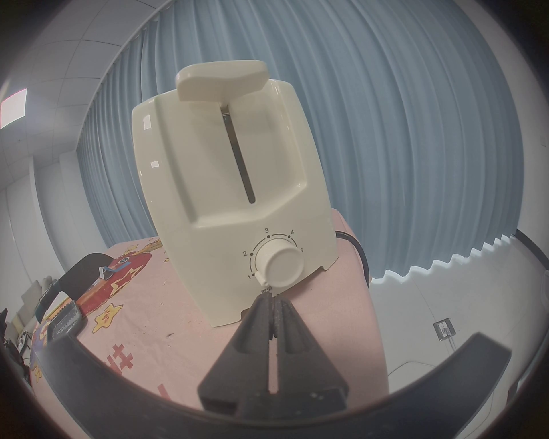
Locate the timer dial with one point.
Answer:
(278, 263)

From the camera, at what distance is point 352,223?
0.786m

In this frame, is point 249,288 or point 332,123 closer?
point 249,288

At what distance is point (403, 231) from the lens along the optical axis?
0.712 m

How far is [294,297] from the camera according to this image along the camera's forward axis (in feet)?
0.351

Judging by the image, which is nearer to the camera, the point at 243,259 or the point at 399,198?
the point at 243,259

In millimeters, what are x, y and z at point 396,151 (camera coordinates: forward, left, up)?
(562, -599, 331)

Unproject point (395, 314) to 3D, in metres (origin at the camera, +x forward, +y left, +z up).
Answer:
(0.602, -0.687, -0.544)

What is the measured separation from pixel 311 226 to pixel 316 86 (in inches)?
30.75

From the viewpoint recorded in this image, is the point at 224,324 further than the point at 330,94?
No

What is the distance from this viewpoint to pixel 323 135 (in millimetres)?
629

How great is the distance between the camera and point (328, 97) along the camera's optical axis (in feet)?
1.775

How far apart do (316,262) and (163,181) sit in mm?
125

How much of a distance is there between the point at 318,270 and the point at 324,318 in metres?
0.047

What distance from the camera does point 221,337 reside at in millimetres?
87

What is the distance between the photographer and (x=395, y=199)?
656 mm

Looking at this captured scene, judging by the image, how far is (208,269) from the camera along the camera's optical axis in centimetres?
8.7

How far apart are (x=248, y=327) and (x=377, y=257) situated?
3.397ft
